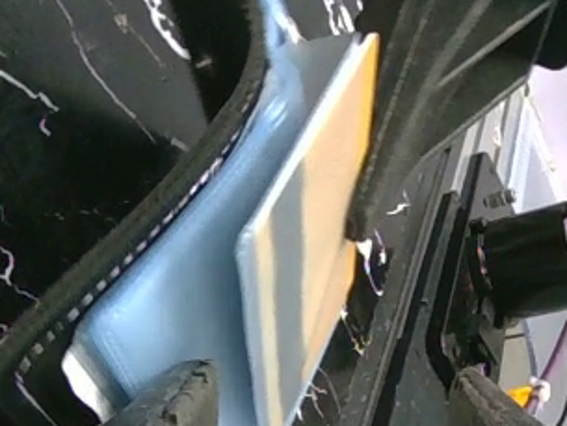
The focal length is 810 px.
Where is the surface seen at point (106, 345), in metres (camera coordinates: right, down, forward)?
(-0.025, 0.019, 0.118)

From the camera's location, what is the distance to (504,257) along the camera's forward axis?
0.455 meters

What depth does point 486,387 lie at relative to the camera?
12.4 cm

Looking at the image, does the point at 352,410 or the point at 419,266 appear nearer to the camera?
the point at 352,410

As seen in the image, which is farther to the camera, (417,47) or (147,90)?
(147,90)

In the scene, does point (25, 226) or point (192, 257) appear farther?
point (25, 226)

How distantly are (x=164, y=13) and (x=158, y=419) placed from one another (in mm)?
200

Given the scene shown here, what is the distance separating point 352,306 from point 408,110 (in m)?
0.173

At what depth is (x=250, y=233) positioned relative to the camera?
0.123 meters

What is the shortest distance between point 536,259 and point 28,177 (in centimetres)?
31.2

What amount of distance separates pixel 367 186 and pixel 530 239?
291 millimetres

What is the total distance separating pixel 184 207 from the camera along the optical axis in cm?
12.9

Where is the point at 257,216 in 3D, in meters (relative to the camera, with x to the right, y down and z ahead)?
(-0.004, 0.001, 0.126)

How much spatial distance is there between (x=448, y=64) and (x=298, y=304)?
69mm

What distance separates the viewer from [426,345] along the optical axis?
0.403 m

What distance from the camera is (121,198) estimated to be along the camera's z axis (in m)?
0.239

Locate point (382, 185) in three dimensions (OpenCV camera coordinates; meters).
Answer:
(0.023, -0.006, 0.183)

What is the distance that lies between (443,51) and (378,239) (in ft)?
0.687

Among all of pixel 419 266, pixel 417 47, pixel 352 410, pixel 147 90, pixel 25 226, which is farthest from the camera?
pixel 419 266

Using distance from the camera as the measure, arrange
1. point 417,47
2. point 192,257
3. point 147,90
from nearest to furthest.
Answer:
point 192,257 < point 417,47 < point 147,90

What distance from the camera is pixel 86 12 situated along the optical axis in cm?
25.0

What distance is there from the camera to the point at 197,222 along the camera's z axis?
127 mm

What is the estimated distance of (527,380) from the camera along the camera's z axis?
50.6 cm
